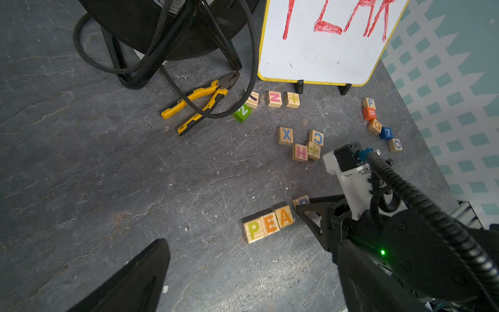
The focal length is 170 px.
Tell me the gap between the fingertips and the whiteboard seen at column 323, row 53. 41.6cm
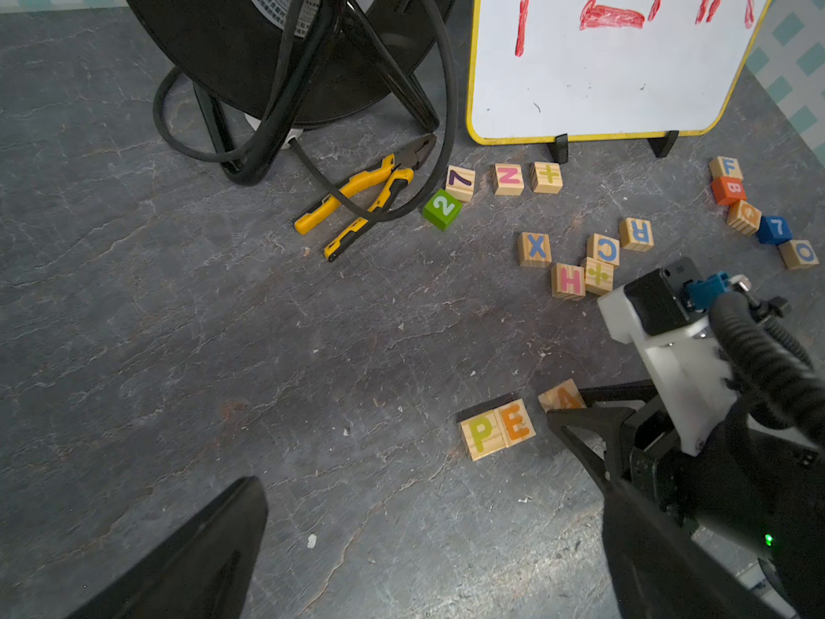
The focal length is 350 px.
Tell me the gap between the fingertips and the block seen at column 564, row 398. 25.3cm
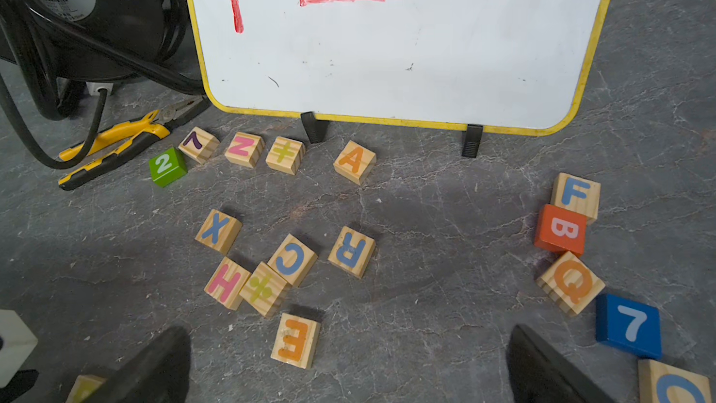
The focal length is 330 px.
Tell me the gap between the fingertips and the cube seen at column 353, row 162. 22.2cm
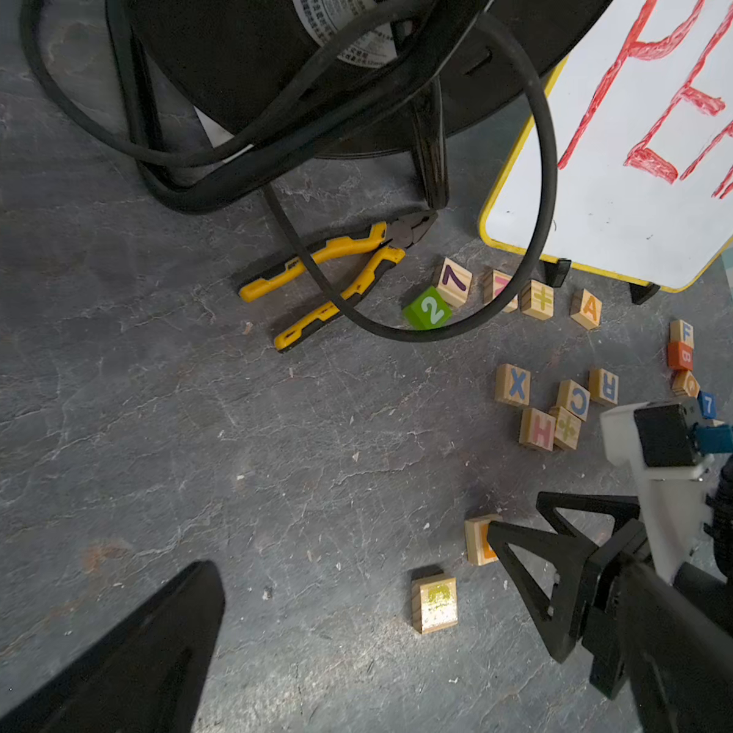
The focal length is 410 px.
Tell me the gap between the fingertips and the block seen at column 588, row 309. 39.7cm
